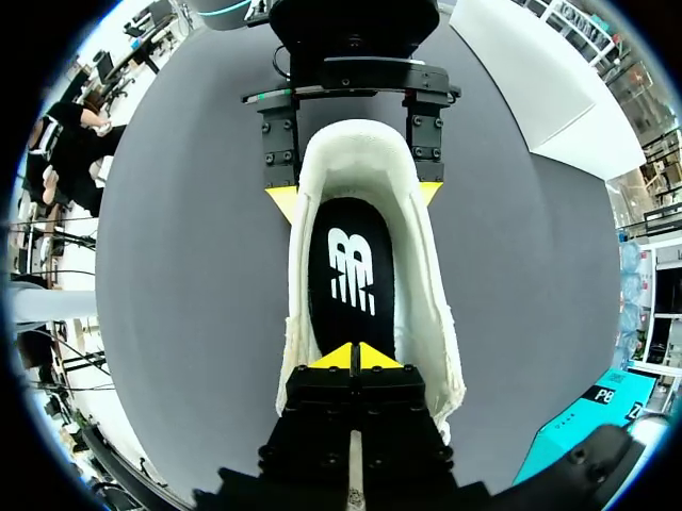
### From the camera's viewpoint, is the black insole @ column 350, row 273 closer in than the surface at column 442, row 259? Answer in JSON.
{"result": true}

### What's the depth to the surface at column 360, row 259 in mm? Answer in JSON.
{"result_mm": 144}

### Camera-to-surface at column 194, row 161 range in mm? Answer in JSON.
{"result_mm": 187}

